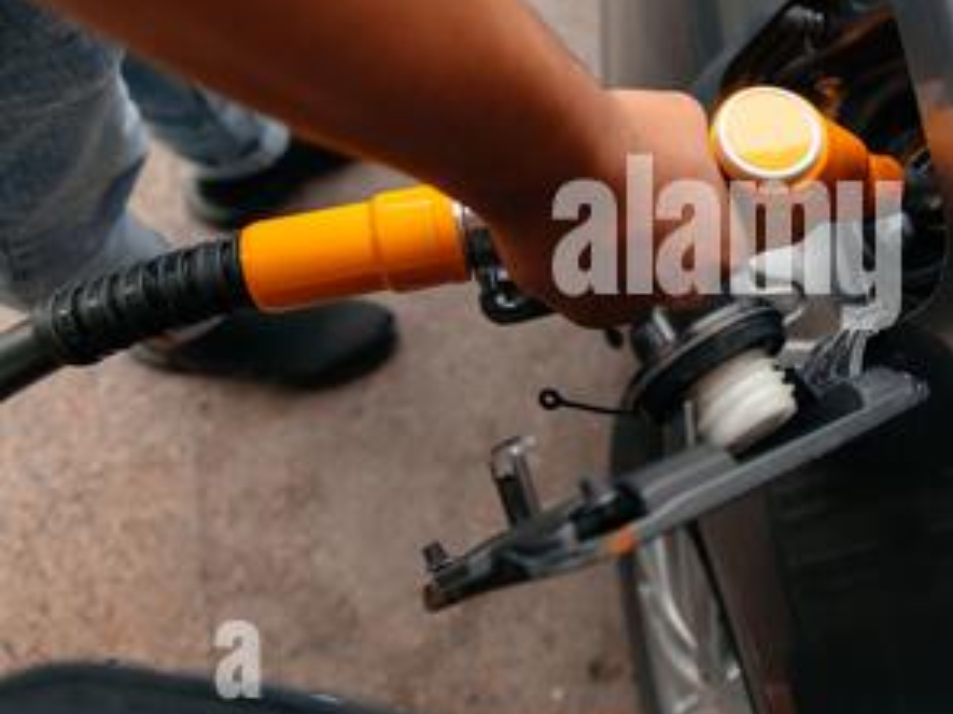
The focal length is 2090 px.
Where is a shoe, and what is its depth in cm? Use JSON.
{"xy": [282, 347], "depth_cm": 160.3}
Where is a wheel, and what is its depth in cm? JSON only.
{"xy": [680, 628], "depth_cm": 133.1}
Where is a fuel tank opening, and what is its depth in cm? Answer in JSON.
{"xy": [854, 95], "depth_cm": 104.8}
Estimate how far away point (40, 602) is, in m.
1.537
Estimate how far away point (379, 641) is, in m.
1.535
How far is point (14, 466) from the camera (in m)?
1.602
